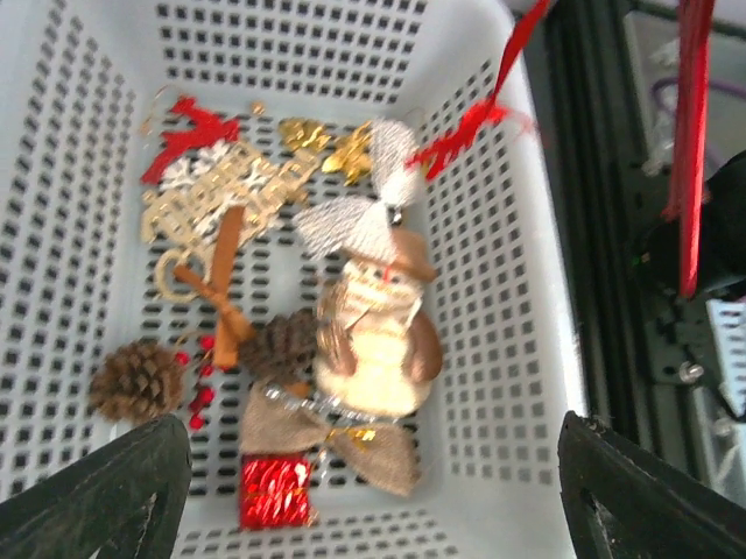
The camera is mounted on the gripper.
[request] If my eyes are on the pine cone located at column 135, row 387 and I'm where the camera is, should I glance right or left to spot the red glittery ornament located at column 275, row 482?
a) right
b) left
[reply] a
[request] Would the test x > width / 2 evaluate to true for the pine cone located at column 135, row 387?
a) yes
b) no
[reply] b
